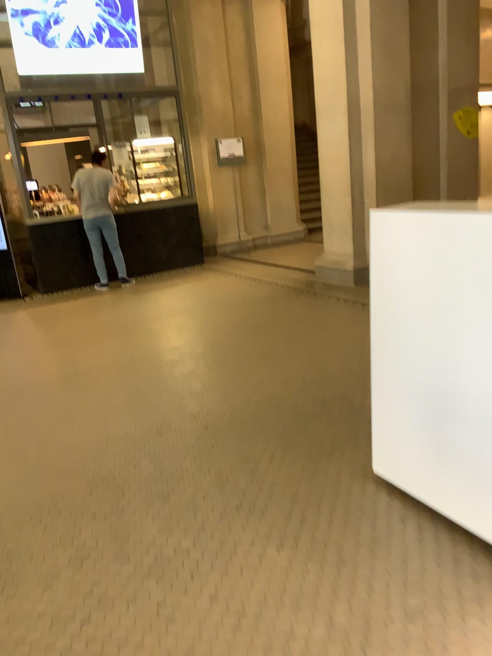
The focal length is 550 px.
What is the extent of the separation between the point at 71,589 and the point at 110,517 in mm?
403

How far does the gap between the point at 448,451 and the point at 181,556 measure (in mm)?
1051

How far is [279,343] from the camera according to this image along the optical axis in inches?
169

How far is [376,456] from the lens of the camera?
2.33 m

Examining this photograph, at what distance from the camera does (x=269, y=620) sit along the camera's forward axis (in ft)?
5.66

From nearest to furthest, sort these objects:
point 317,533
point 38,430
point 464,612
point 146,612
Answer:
1. point 464,612
2. point 146,612
3. point 317,533
4. point 38,430

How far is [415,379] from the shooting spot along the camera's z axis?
1960 millimetres

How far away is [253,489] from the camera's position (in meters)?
2.42

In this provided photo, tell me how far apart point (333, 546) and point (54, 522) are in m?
1.19

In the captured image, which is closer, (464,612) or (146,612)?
(464,612)

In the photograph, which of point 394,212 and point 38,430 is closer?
point 394,212

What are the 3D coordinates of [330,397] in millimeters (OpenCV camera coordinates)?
(503, 428, 3287)

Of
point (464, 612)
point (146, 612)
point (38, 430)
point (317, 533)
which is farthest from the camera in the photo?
point (38, 430)

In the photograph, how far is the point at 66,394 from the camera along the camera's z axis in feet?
12.3

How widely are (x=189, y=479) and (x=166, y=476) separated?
4.8 inches

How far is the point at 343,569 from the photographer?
1.90 meters

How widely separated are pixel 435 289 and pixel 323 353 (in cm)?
227

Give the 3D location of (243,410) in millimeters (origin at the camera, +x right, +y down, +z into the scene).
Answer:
(-21, 495, 3223)

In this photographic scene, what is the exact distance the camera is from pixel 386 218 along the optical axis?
1863 millimetres

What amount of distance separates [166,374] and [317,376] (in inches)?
42.9

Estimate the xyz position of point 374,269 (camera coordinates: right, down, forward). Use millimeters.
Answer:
(462, -207, 1986)

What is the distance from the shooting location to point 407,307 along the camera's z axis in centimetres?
189
